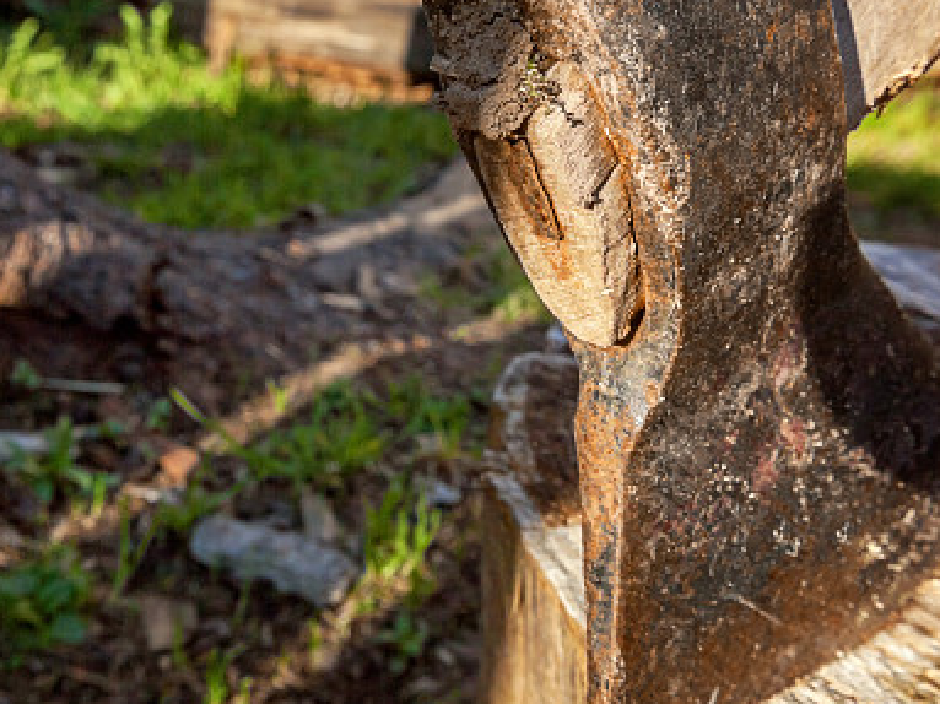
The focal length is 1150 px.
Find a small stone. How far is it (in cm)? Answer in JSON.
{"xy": [273, 558], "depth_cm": 52.1}
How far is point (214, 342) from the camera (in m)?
0.60
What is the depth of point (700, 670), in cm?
31.5
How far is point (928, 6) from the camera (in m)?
0.33
